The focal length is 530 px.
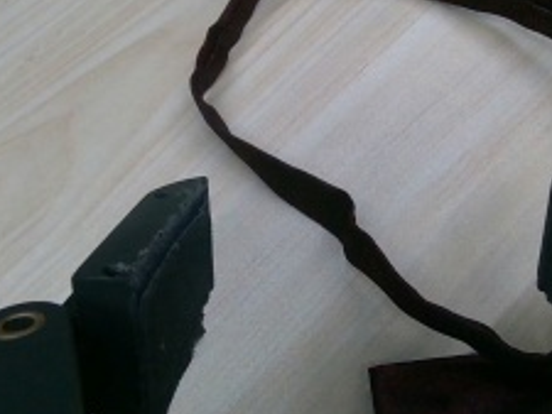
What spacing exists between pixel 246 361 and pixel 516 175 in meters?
0.091

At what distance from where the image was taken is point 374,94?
0.165 metres

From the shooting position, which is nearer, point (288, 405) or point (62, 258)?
point (288, 405)

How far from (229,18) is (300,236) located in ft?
0.272

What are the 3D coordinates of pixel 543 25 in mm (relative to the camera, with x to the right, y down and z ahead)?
(86, -58, 160)

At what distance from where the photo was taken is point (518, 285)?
135 mm

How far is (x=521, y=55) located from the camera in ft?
0.525

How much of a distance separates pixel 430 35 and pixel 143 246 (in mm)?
130

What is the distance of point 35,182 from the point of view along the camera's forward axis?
0.177 meters

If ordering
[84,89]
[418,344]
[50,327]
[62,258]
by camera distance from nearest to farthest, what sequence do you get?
[50,327] → [418,344] → [62,258] → [84,89]

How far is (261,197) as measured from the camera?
159 mm

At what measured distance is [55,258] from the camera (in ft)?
0.540

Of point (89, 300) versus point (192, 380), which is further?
point (192, 380)

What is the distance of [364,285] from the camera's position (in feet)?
0.470

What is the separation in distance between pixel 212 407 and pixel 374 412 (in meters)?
0.041

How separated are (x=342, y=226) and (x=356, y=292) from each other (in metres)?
0.019

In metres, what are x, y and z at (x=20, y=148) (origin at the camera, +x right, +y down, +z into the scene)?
(-0.083, -0.020, 0.183)

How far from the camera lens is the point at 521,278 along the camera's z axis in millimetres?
136

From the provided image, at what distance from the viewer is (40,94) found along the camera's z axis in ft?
0.626

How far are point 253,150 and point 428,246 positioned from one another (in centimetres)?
5.8

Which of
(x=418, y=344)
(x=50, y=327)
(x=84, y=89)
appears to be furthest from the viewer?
(x=84, y=89)

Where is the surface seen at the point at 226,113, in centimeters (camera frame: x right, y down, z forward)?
(-1.5, -3.0, 17.3)
